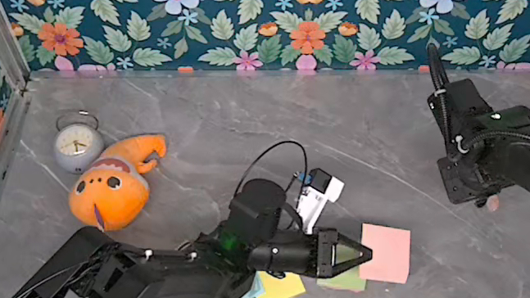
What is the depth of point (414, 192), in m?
1.054
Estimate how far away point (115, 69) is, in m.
1.254
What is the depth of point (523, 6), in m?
1.146
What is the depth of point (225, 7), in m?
1.143
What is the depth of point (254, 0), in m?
1.132
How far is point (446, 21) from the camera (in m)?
1.178
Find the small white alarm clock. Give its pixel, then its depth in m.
(78, 139), 1.069 m
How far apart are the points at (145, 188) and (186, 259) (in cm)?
36.3
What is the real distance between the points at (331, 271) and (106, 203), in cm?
37.5
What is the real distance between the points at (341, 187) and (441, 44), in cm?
51.8
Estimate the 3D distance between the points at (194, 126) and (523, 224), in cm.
61.1
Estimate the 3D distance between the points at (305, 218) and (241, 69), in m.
0.516
